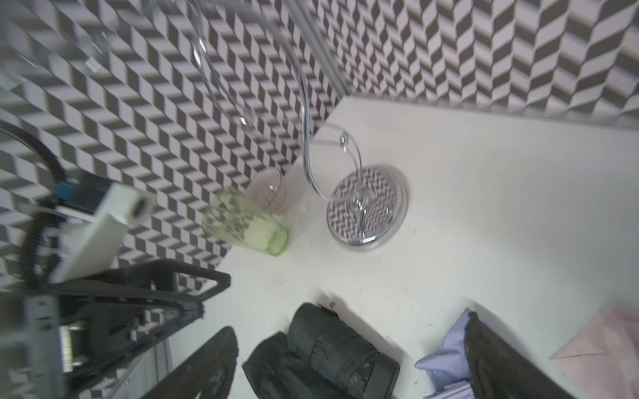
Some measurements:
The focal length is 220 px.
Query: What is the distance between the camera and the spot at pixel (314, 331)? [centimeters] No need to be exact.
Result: 30
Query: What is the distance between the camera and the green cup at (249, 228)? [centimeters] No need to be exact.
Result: 39
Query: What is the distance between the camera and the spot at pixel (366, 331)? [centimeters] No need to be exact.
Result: 30
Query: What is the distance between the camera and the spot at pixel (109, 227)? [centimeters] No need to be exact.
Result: 20
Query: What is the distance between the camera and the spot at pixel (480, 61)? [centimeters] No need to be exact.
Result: 33
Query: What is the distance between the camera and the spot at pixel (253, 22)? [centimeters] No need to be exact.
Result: 46
